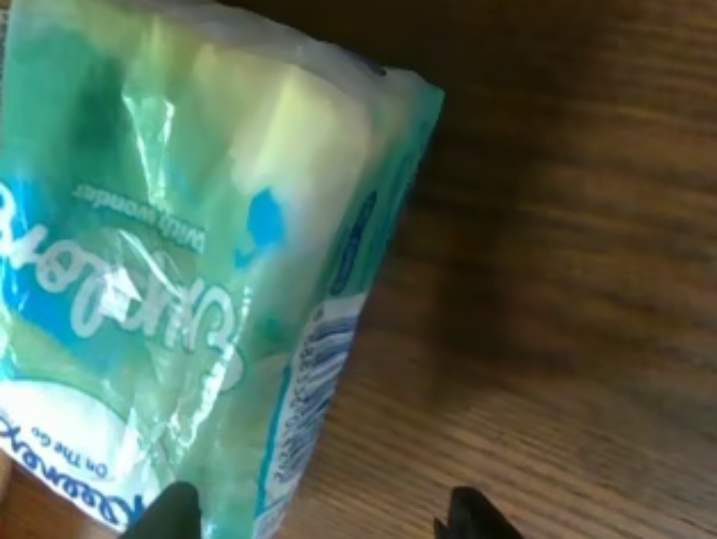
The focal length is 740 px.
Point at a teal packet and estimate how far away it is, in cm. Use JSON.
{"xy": [215, 142], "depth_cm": 8.5}
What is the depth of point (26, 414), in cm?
10.6
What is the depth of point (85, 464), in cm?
10.4
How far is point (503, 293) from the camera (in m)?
0.104
